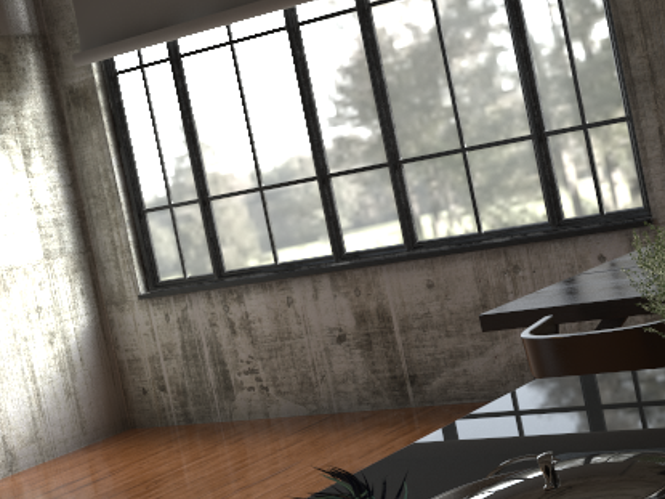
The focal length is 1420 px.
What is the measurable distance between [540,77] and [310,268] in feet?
7.28

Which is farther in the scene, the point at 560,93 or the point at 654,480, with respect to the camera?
the point at 560,93

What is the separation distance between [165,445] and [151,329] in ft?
3.49

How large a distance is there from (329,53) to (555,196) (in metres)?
1.91

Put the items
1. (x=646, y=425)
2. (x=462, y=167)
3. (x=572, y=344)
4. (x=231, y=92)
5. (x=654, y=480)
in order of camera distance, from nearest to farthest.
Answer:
(x=654, y=480), (x=646, y=425), (x=572, y=344), (x=462, y=167), (x=231, y=92)

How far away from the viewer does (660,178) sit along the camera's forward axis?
801 centimetres

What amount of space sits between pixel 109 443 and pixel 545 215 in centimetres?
387

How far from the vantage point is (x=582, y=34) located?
326 inches

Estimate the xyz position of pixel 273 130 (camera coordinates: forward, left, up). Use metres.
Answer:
(9.88, 0.40, 0.82)

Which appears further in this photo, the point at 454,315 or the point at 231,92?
the point at 231,92

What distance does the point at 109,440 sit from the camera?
10.8 metres

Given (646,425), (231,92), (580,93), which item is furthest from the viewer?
(231,92)

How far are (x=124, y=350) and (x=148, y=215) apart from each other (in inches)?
41.5

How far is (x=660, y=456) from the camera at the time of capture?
4.66 feet

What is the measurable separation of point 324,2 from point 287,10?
11.8 inches

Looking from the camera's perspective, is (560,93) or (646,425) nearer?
(646,425)

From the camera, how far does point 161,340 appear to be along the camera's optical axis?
10.8 meters

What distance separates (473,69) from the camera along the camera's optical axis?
28.8 ft

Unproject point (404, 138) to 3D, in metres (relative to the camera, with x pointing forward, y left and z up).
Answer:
(9.20, -0.47, 0.72)

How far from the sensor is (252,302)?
399 inches

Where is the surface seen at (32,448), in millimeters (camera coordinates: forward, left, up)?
(10431, 2084, -1387)

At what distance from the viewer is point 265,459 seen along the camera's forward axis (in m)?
8.81

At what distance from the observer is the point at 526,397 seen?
2.38m
